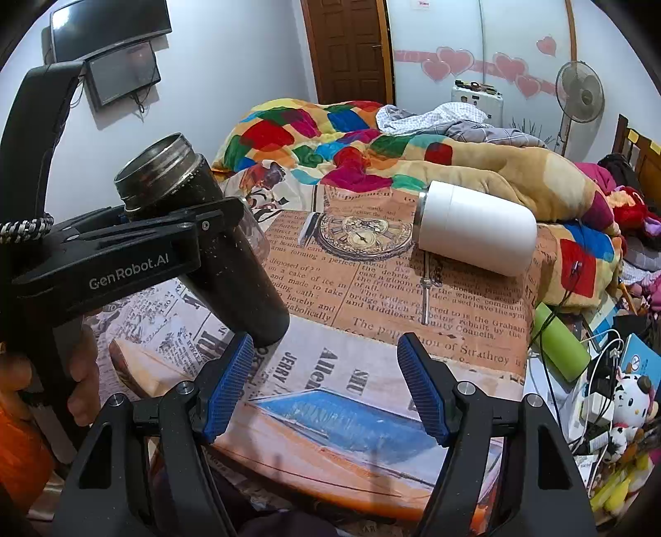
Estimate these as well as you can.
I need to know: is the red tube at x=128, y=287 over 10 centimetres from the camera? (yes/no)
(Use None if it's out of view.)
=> None
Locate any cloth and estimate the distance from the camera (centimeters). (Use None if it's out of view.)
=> x=372, y=372, 22 centimetres
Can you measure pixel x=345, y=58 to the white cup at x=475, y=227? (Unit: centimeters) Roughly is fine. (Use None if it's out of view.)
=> 278 centimetres
